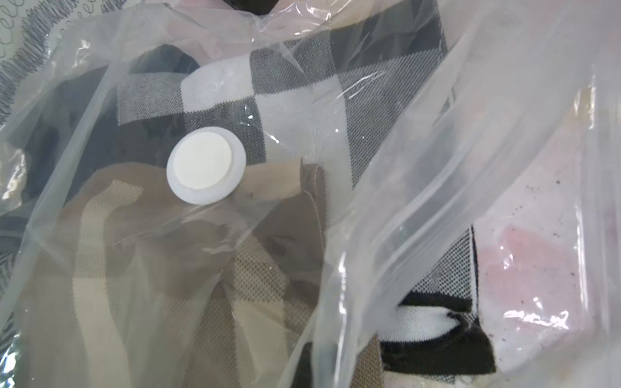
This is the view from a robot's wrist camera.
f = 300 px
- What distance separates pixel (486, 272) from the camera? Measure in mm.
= 196
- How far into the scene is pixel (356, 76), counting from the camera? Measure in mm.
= 245
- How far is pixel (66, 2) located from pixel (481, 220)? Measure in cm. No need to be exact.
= 53
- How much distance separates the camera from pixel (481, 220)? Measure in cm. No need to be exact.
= 20
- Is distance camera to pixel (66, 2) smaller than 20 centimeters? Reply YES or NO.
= NO.
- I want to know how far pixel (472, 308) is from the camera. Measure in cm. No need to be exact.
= 19
